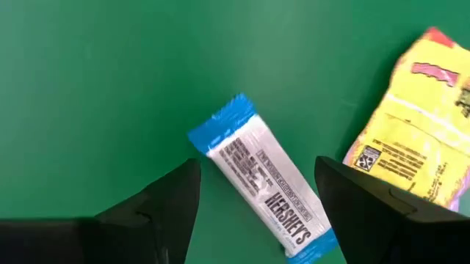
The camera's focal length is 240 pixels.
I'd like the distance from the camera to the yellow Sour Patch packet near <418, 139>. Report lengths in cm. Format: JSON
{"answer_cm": 12.6}
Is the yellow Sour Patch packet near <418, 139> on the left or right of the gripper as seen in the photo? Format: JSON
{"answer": "right"}
